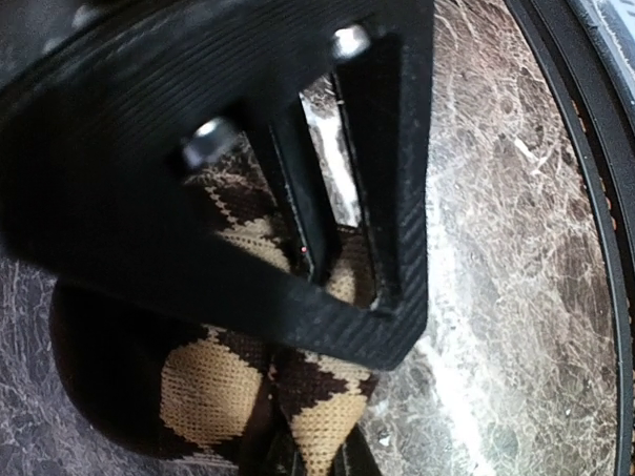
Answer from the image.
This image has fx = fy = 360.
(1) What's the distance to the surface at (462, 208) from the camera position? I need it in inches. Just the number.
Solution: 4.5
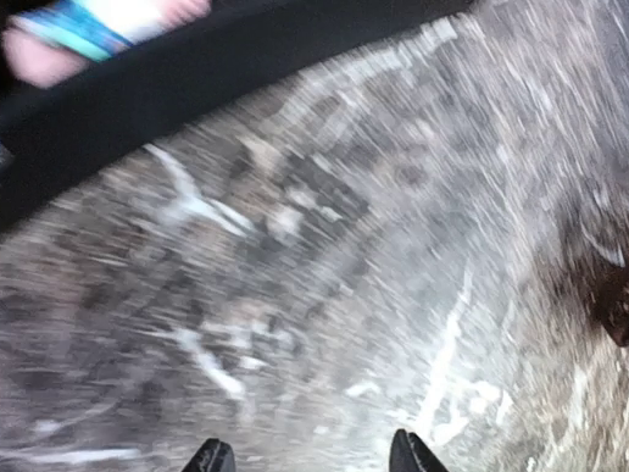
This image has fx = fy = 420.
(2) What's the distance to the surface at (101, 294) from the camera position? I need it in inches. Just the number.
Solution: 6.4
